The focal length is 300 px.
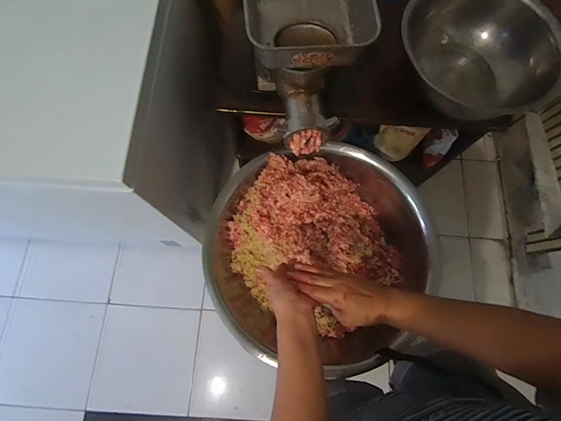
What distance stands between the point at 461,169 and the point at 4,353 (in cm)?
220.9

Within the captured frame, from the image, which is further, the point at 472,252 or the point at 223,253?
the point at 472,252

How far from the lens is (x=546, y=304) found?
1152 millimetres

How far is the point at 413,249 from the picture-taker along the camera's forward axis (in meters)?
0.914

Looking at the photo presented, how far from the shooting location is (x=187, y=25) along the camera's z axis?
38.85 inches

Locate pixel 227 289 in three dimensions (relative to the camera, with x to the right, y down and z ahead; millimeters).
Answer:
(-144, 215, 827)

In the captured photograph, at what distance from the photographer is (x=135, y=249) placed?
1.311 meters

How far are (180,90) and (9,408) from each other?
142.0 centimetres

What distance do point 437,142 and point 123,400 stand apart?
145.8 cm

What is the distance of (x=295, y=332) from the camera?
44.5cm

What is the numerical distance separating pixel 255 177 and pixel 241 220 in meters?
0.128

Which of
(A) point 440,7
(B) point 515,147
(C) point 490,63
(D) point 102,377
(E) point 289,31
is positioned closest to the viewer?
(E) point 289,31

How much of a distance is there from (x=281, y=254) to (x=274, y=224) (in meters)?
0.089

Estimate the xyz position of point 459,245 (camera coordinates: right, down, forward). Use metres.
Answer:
(0.845, 0.163, 1.434)

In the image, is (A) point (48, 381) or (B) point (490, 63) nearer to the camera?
(B) point (490, 63)

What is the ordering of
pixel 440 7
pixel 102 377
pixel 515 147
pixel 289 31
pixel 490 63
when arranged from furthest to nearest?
1. pixel 515 147
2. pixel 102 377
3. pixel 490 63
4. pixel 440 7
5. pixel 289 31

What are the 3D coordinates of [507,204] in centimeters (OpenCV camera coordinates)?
(106.5, -2.9, 142.5)

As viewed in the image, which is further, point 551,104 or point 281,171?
point 551,104

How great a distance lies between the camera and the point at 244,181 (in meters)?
0.914

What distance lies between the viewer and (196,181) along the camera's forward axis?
50.77 inches

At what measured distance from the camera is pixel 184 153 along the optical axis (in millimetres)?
1249

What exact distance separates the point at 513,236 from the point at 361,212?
3.172 feet

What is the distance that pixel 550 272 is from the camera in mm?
1157
